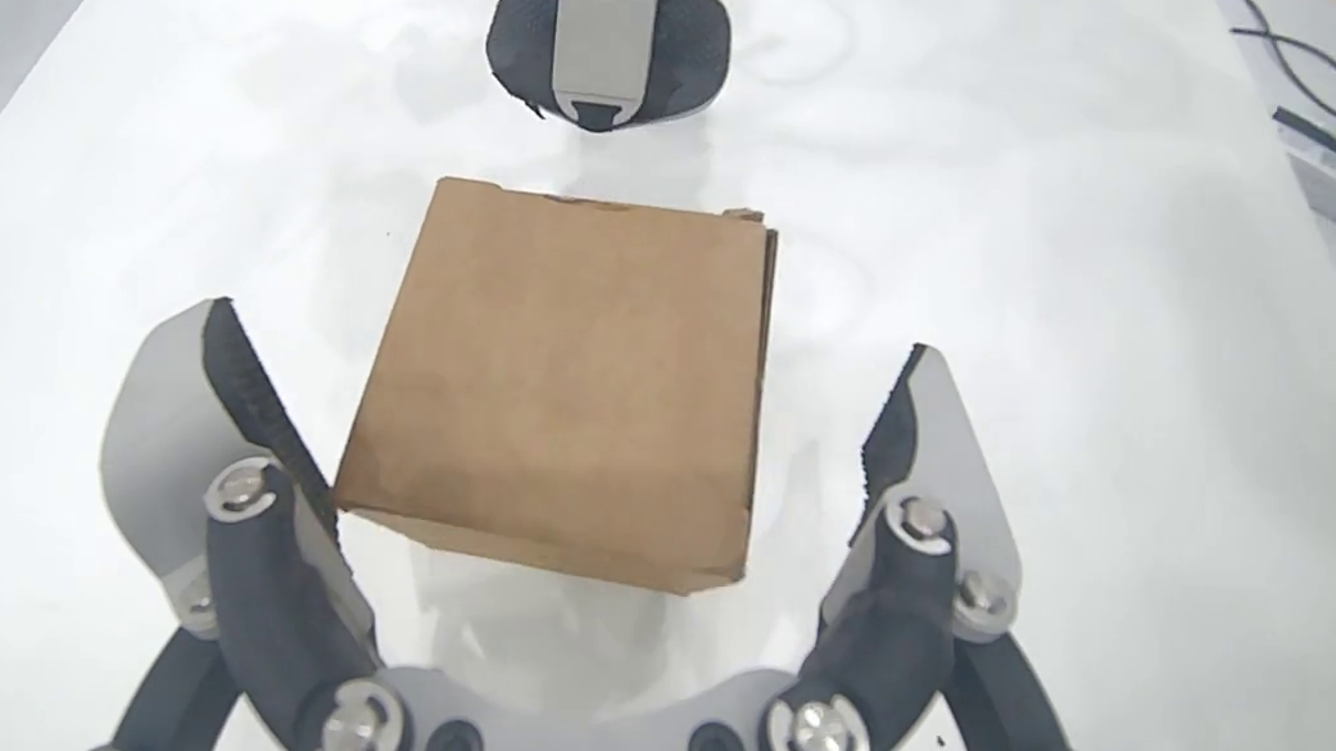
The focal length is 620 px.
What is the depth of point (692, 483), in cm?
11.7
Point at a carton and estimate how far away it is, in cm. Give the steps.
Pixel: (564, 387)
Endpoints: (374, 364), (759, 409)
Size in the image = √((759 − 374)² + (409 − 364)²) = 388 px
Actual size ≈ 7.9 cm
Distance from the camera = focal length × actual size / size in the image = 620 × 7.9 / 388 = 12.6 cm
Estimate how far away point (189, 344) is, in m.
0.09
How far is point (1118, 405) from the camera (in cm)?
20.7
